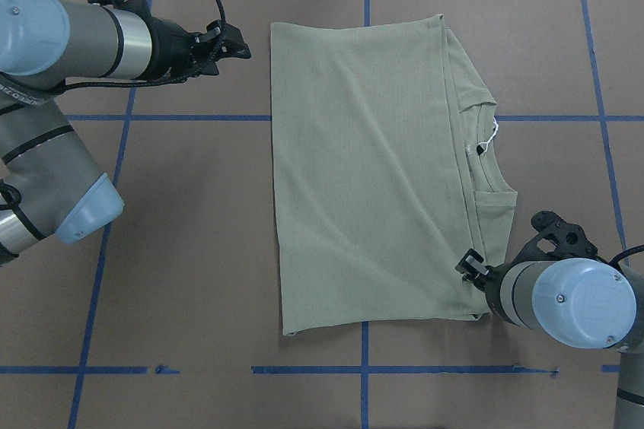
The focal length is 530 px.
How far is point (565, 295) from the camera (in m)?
0.46
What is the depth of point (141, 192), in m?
0.85
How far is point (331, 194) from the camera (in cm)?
83.8
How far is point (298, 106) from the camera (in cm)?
89.0
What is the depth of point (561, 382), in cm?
75.4
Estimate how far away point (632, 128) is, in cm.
89.7
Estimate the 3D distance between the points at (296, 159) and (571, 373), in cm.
52.0
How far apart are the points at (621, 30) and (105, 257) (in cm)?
95.7
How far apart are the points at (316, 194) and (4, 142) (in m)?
0.41
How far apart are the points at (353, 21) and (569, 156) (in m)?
0.45
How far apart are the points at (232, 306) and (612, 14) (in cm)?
83.4
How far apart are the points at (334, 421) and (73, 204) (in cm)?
43.8
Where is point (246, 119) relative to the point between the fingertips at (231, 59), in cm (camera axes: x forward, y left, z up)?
12.6, 1.0, -7.2
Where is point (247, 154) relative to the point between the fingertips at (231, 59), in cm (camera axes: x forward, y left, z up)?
10.5, 0.3, -13.1
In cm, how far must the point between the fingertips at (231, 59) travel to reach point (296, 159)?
18.4
